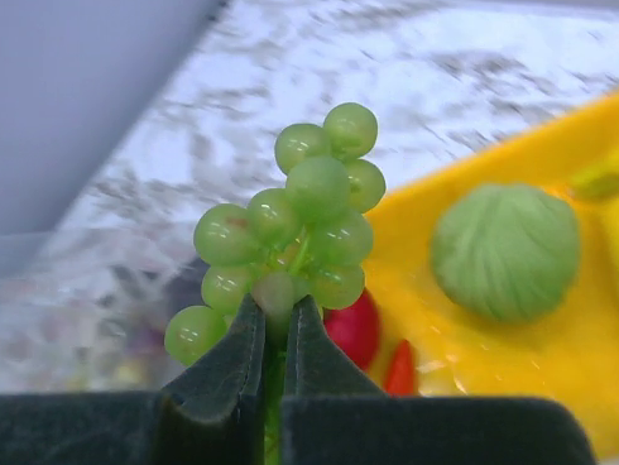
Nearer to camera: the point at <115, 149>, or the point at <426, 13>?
point at <426, 13>
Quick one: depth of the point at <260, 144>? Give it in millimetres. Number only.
558
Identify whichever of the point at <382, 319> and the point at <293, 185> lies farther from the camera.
point at <382, 319>
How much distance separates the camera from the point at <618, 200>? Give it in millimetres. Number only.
348
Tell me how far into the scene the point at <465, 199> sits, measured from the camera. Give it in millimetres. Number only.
351
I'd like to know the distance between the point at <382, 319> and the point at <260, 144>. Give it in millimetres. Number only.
254
